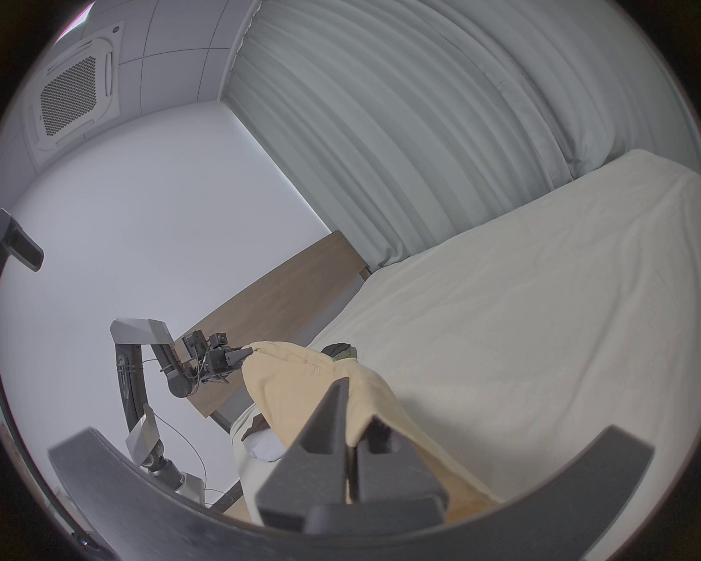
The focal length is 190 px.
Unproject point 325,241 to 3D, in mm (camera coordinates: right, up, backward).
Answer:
(-193, 310, -1445)

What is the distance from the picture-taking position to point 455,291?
0.57 meters

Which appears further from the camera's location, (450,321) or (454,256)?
(454,256)

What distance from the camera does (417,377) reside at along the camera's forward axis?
381 mm

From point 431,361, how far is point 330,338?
603 mm

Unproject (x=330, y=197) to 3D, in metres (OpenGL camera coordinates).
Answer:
(-0.149, 0.648, -1.383)

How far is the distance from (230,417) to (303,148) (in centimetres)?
180.1

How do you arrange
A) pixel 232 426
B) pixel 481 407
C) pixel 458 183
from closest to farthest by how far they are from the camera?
pixel 481 407
pixel 232 426
pixel 458 183

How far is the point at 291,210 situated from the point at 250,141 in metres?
0.87

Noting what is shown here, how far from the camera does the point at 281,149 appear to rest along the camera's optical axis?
1332 mm

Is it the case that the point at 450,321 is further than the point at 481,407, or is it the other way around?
the point at 450,321

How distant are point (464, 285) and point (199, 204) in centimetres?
156.2

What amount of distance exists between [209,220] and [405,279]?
128.7cm

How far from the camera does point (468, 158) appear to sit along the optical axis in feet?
2.51

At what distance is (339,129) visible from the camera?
1.06 m

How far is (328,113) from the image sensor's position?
1.01m

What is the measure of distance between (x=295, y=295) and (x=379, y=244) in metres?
0.71

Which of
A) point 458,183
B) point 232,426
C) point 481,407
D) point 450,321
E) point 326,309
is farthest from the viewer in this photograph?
point 326,309

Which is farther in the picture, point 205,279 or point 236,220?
point 236,220

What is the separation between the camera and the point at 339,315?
1161 millimetres

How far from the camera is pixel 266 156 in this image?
1.46m

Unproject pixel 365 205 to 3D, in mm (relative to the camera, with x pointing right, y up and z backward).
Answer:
(112, 544, -1297)

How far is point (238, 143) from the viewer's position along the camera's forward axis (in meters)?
1.32
